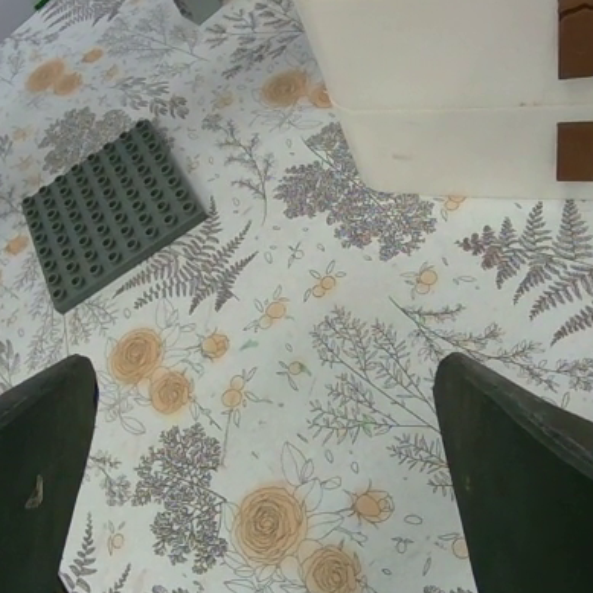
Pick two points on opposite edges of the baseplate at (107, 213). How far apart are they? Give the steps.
Real size ≈ 12.7 cm
Opposite edges: (38, 260), (176, 167)
Size in the image = √((176 - 38)² + (260 - 167)²) = 166 px
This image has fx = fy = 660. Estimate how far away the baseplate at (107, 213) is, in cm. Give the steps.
Distance = focal length × real size / size in the image = 660 × 12.7 / 166 = 50.5 cm
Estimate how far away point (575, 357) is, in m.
0.332
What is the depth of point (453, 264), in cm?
38.4
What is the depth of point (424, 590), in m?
0.303
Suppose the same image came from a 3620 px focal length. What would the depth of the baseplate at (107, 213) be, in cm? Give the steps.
Distance = focal length × real size / size in the image = 3620 × 12.7 / 166 = 277.0 cm
